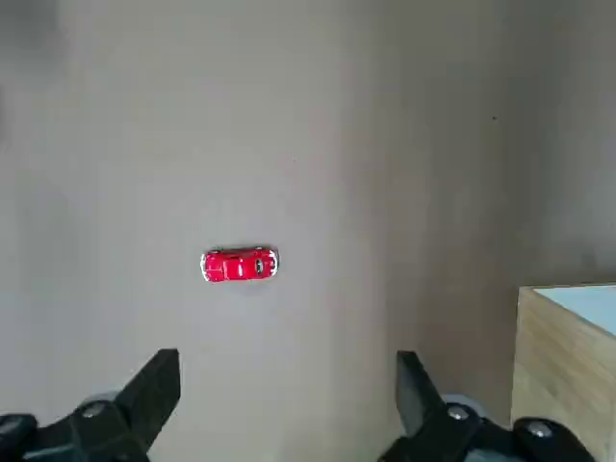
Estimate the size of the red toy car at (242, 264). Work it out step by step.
Real size ≈ 11.7 cm
Edge pixels: (201, 267), (277, 262)
Size in pixels = √((277 - 201)² + (267 - 262)²) = 76 px
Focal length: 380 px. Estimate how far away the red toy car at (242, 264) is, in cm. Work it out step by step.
Depth = focal length × real size / size in pixels = 380 × 11.7 / 76 = 58.5 cm
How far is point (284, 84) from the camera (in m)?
0.537
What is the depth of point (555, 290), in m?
0.566
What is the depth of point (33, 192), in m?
0.568
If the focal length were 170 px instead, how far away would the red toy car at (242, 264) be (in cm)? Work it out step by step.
Depth = focal length × real size / size in pixels = 170 × 11.7 / 76 = 26.2 cm
